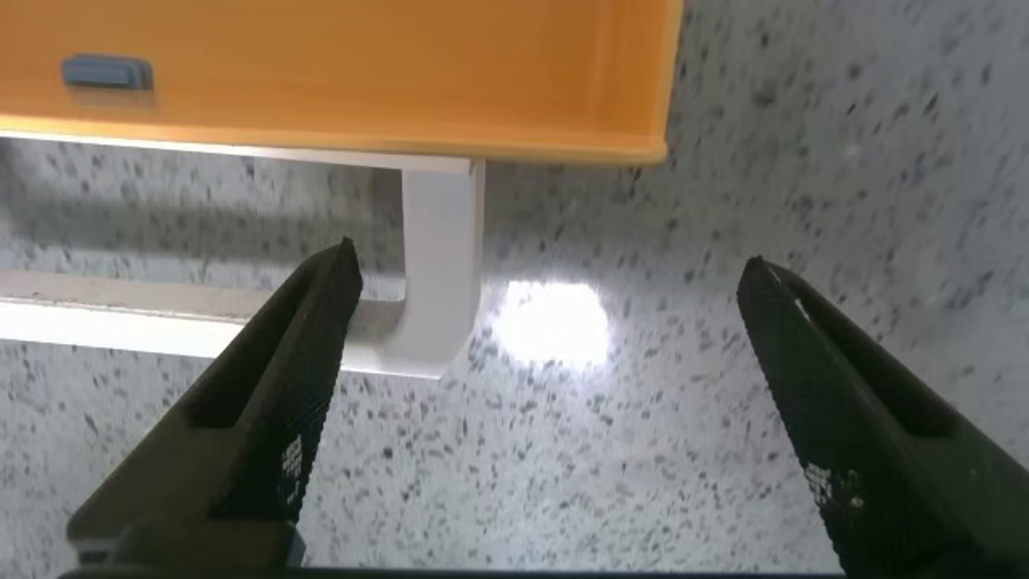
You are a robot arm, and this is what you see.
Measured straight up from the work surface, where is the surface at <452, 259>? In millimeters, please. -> 19 millimeters.
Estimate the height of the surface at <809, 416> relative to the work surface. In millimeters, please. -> 53 millimeters.
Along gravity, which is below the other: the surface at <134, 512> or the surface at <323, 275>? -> The surface at <323, 275>.
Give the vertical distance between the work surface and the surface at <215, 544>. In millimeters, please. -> 94 millimeters.
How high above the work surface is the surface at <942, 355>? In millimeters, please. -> 0 millimeters.
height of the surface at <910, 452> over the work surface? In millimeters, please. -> 74 millimeters.
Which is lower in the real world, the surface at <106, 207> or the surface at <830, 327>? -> The surface at <106, 207>.
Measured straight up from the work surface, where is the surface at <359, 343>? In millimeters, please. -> 24 millimeters.
